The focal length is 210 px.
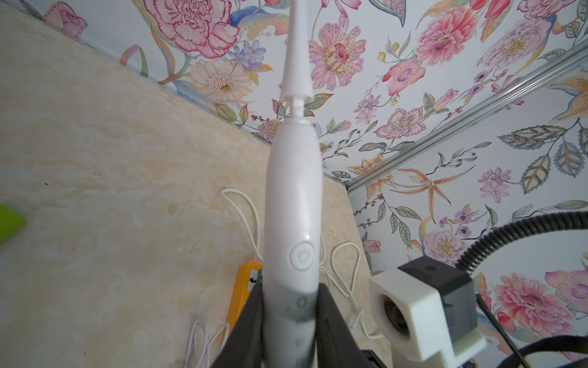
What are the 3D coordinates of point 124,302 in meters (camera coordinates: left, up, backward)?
(0.210, -0.145, -0.259)

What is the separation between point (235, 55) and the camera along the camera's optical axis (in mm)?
449

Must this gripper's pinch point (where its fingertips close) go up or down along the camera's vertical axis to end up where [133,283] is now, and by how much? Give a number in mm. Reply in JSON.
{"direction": "down", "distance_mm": 79}

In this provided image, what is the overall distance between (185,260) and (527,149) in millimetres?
880

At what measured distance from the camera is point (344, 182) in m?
0.93

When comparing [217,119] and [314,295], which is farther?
[217,119]

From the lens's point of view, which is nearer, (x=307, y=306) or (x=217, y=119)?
(x=307, y=306)

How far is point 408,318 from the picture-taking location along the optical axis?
92mm

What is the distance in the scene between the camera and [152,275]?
291 millimetres

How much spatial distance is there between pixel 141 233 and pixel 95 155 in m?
0.13

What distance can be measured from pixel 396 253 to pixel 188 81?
2.656 feet

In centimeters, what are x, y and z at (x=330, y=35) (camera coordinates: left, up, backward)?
(-8.6, 29.1, -44.4)

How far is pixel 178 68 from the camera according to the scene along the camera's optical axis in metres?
0.45

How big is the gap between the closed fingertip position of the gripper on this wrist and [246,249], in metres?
0.34

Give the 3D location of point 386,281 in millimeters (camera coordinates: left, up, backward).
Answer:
(-51, -51, -110)

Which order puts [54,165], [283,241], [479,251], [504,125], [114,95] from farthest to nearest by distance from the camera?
[504,125] → [114,95] → [54,165] → [479,251] → [283,241]

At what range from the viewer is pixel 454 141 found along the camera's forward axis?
2.314 ft

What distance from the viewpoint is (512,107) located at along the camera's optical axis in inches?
24.37

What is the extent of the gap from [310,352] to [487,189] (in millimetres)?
792

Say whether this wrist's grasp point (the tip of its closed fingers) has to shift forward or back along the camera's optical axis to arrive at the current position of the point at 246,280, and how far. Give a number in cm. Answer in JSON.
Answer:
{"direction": "forward", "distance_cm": 25.6}

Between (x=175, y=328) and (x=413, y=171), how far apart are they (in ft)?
2.69

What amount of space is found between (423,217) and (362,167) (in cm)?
27.5

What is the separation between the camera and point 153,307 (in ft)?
0.90

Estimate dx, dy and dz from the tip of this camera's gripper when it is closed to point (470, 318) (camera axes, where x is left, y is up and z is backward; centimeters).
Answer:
(-8.8, -1.4, -0.6)

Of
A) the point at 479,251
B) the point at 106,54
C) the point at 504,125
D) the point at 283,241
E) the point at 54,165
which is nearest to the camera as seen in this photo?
the point at 283,241

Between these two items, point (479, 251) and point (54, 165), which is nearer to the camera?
point (479, 251)

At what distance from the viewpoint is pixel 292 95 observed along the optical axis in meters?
0.07
